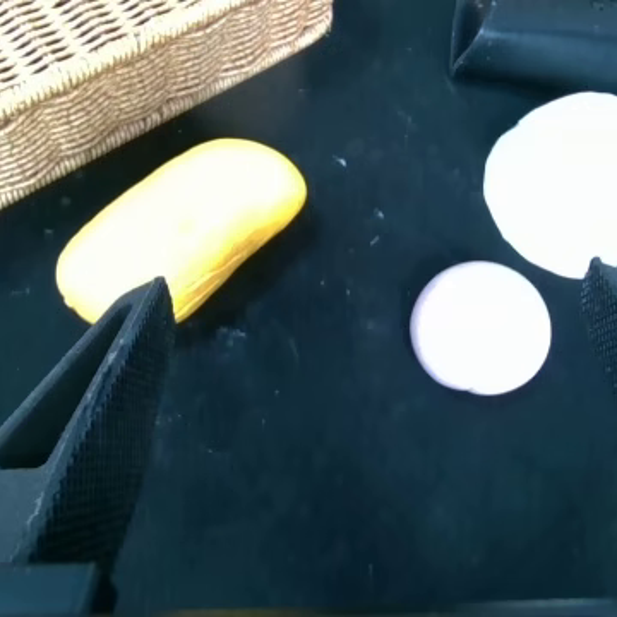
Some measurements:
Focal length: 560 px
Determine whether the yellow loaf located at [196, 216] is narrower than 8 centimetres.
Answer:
yes
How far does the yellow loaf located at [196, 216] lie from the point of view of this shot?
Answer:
237 millimetres
